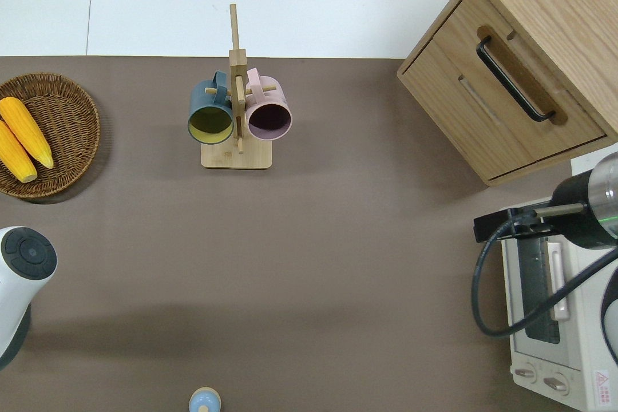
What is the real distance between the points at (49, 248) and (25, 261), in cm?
4.0
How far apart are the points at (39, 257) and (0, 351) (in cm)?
10.6
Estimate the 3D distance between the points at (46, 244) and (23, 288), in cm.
6.1
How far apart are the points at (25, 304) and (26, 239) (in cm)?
7.5
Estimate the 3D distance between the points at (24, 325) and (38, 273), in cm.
6.8
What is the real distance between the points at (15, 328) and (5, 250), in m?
0.090
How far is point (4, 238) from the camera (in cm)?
44.5
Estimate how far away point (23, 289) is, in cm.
44.5
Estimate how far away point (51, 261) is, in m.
0.478
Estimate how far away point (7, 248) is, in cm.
44.0
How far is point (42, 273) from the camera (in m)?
0.462
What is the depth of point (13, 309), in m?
0.440
